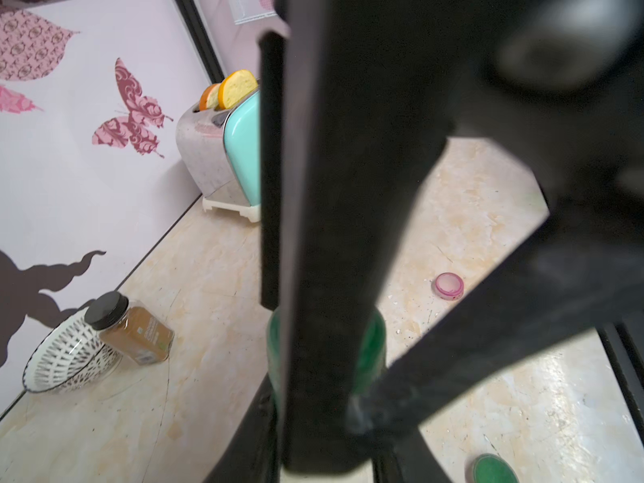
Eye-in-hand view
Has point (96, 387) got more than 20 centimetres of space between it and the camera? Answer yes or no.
Yes

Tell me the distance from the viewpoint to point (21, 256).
42.3 centimetres

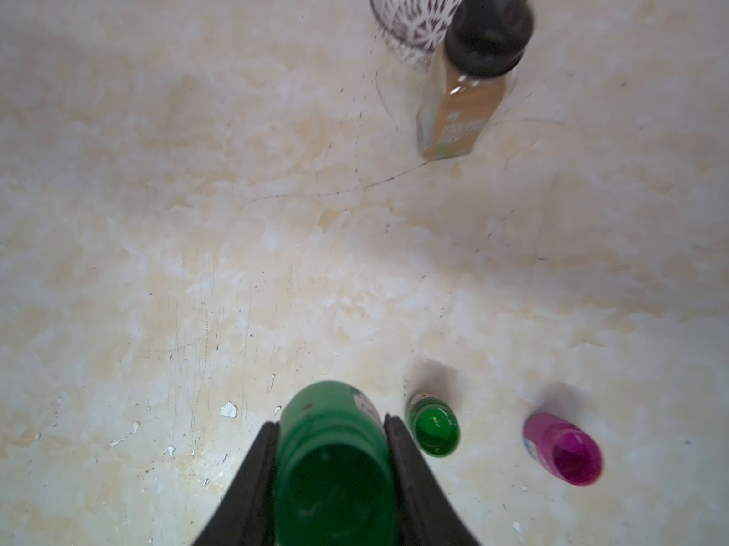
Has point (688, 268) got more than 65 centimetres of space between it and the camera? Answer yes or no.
No

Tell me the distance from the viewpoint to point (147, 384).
24.1 centimetres

